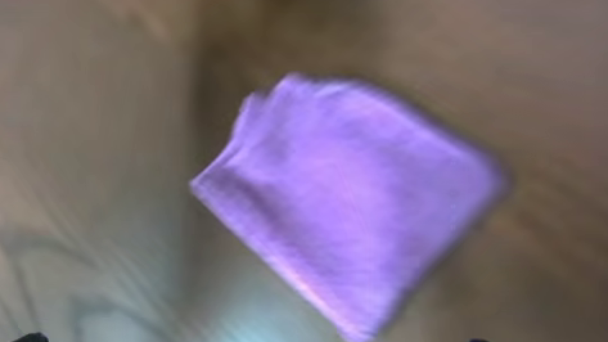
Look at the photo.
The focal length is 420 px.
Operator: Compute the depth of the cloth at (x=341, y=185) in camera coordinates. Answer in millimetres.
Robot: The camera is 250 millimetres from the cloth at (x=341, y=185).
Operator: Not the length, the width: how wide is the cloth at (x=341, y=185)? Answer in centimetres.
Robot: I'd estimate 14.8 centimetres.
